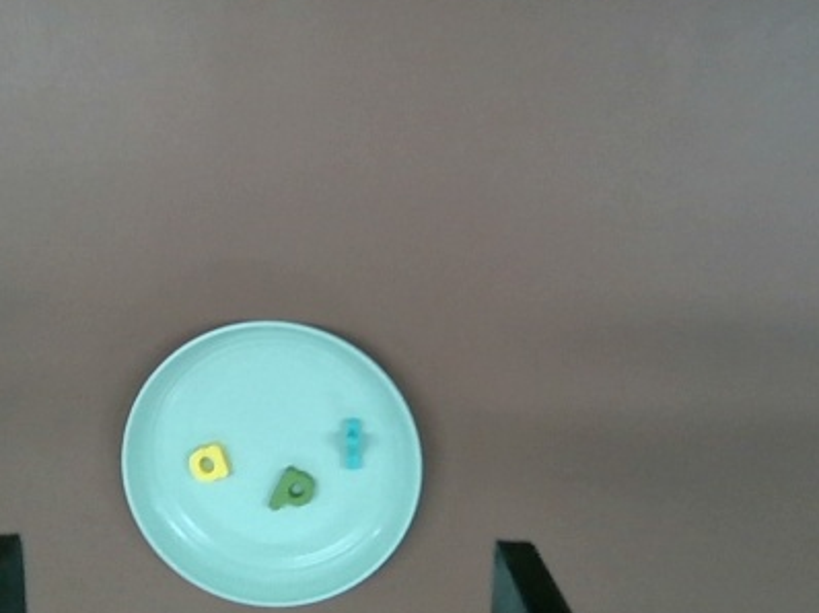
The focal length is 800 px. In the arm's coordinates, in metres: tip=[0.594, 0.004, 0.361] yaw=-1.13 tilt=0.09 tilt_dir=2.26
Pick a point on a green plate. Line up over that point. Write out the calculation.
Green plate: pixel (272, 562)
Spot straight below the gripper: (344, 282)
Error right in the picture ≈ -0.050 m
Error up in the picture ≈ -0.198 m
Picture right, in the arm's axes = (cos(yaw), sin(yaw)) = (cos(-1.13), sin(-1.13)) = (0.427, -0.904)
Picture up, in the arm's axes = (-sin(yaw), cos(yaw)) = (0.904, 0.427)
Move = error right × picture right + error up × picture up = -0.050 × (0.427, -0.904) + (-0.198) × (0.904, 0.427) = (-0.200, -0.039) m
New position = tip + move = (0.594, 0.004) + (-0.200, -0.039) = (0.394, -0.035) m
Length of the move = √((-0.200)² + (-0.039)²) = 0.204 m
Lined up already (within 0.02 m)? 0.204 ≥ 0.02, so no
